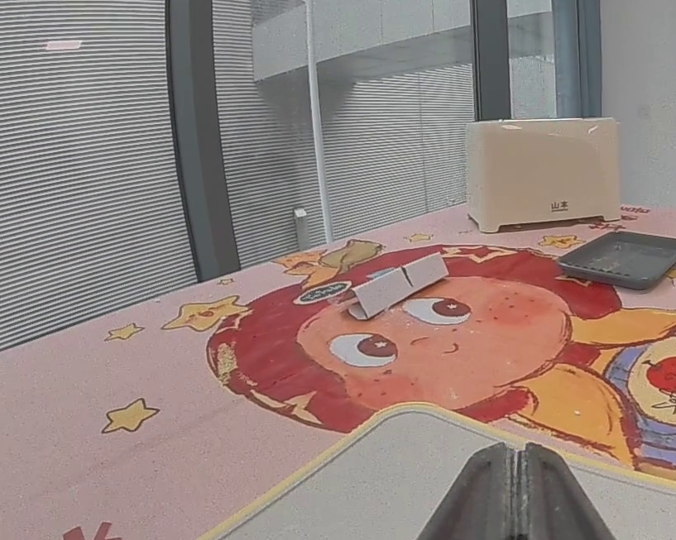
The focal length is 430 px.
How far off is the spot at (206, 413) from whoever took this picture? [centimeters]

It's roughly 26.9 cm from the lens.

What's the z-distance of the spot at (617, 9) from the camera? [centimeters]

Somewhere near 204.9 cm.

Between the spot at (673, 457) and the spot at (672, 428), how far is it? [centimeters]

Estimated: 2.2 cm.

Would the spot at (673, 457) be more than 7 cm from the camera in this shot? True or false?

true

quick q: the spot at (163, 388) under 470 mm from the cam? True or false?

true

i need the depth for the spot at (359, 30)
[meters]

Close to 1.443 m.

